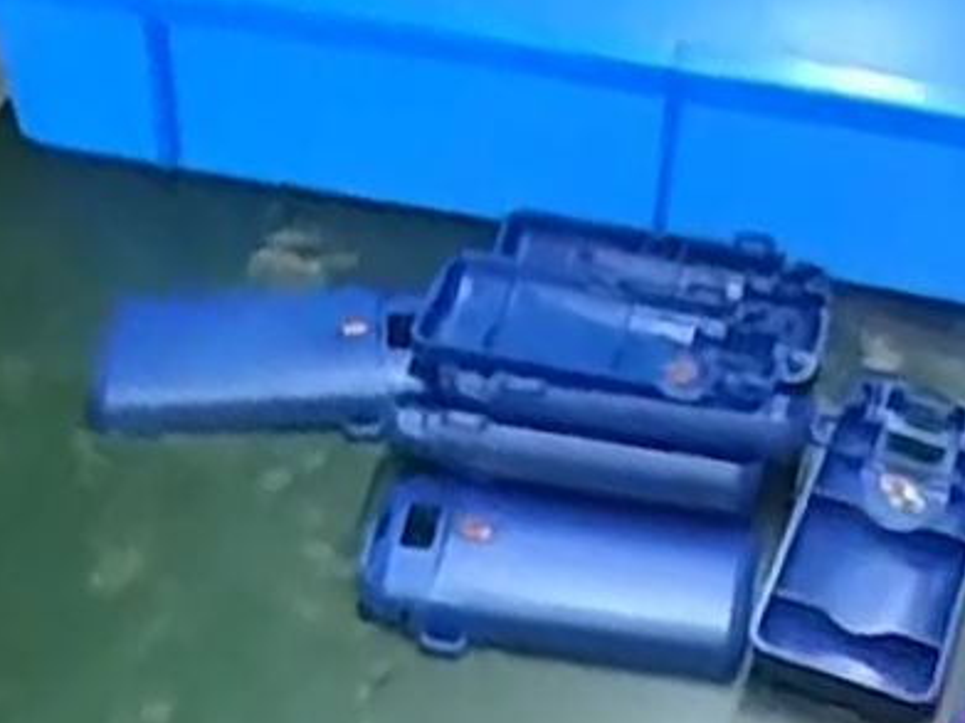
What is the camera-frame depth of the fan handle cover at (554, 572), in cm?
44.1
